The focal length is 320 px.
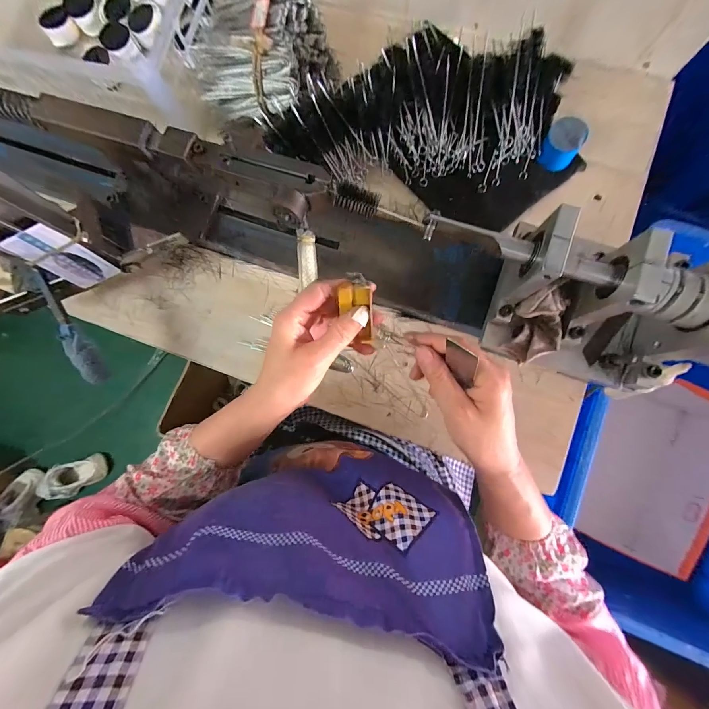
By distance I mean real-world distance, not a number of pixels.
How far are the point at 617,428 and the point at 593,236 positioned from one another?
1.482 feet

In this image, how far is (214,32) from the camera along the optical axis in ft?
1.485

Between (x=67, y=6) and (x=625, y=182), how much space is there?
867mm

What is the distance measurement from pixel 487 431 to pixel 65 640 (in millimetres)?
271

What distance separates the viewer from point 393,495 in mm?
255

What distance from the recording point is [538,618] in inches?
8.76

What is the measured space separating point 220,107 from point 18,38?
0.399 meters

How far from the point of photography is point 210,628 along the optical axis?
15.0cm

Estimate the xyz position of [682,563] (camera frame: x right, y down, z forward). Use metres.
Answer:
(0.568, 0.362, 0.545)

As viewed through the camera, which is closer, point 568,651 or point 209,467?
point 568,651

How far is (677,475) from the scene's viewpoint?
59.1 cm

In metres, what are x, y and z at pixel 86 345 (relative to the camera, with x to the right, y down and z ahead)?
(-0.327, -0.011, 0.385)

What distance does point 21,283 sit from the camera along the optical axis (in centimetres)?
41.4

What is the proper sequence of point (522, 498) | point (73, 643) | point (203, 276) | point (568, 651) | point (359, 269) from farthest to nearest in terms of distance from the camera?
point (203, 276), point (359, 269), point (522, 498), point (568, 651), point (73, 643)

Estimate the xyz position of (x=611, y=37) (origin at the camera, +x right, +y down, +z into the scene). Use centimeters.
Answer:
(34.4, -42.4, 42.3)

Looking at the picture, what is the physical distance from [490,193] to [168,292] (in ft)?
1.567

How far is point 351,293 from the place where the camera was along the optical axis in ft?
0.842

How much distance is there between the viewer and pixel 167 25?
391 millimetres

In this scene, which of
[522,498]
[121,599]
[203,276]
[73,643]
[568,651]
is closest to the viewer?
[73,643]

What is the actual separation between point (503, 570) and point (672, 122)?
4.391 ft

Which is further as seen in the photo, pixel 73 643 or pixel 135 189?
pixel 135 189

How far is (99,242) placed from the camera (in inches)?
14.24

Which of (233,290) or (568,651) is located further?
(233,290)
